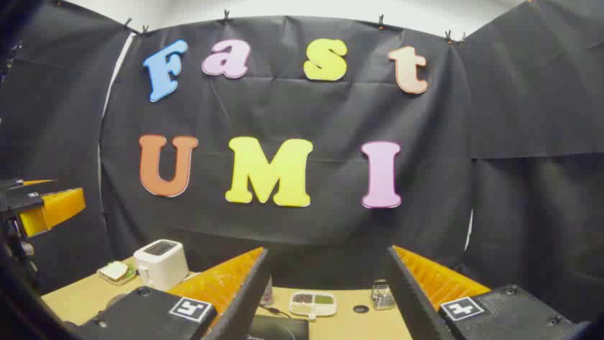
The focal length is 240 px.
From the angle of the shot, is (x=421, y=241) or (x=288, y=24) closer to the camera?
(x=421, y=241)

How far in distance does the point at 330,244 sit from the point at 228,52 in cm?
111.4

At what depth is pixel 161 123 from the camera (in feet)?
3.005

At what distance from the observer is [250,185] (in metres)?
0.929

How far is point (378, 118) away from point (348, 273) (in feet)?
2.435

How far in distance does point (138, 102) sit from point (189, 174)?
1.662 feet

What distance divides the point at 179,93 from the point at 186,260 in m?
0.894

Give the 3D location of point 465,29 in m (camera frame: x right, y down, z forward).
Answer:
(0.929, -0.921, 0.832)

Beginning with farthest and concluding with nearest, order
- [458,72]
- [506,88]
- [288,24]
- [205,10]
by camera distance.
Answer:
1. [205,10]
2. [288,24]
3. [458,72]
4. [506,88]

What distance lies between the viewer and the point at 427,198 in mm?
827

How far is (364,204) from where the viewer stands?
0.866 meters

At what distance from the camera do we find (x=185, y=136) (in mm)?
944

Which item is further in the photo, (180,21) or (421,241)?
(180,21)

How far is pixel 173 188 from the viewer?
917mm

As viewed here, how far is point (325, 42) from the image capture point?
926 millimetres

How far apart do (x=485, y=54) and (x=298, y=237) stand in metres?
1.205

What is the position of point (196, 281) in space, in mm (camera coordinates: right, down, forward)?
(-57, 67, 100)

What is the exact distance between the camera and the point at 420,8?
0.905 metres

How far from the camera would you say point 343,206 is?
879mm

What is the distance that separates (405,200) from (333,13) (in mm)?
1155

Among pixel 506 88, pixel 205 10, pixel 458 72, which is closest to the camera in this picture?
pixel 506 88

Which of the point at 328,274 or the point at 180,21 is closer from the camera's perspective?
the point at 328,274

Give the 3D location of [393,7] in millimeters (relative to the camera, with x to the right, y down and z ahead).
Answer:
(501, -1059, 931)
